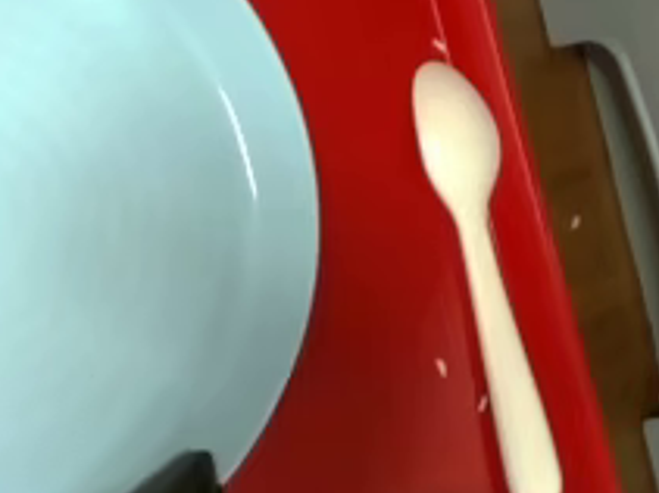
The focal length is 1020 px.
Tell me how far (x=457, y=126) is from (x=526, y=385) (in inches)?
3.60

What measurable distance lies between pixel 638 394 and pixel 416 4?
17.5cm

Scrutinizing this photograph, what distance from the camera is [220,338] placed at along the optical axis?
0.930 ft

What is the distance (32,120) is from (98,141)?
17mm

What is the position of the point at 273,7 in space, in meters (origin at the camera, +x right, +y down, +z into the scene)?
(-0.017, -0.074, 0.314)

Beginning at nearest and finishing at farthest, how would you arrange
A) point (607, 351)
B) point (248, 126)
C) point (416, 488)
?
point (248, 126) < point (416, 488) < point (607, 351)

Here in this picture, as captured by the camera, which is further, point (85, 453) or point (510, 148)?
point (510, 148)

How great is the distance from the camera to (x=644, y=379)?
39.5 centimetres

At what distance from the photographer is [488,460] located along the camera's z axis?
34.2 centimetres

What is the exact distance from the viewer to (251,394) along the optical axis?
276 mm

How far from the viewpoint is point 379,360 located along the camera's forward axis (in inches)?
12.64

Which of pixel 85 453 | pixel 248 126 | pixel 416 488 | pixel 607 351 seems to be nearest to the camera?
pixel 85 453

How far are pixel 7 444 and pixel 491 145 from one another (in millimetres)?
177

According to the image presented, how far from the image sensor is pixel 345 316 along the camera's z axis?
1.038 ft

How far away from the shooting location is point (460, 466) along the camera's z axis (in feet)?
1.098

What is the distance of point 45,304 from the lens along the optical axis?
10.44 inches

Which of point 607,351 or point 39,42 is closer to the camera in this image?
point 39,42

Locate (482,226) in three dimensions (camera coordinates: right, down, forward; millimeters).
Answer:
(53, -7, 347)

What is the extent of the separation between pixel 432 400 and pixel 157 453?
0.315 feet

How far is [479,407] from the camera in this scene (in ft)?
1.121

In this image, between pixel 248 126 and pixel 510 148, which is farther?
pixel 510 148

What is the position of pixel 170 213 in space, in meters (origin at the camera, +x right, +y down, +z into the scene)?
(-0.042, -0.009, 0.284)

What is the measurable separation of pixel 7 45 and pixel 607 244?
0.765 feet
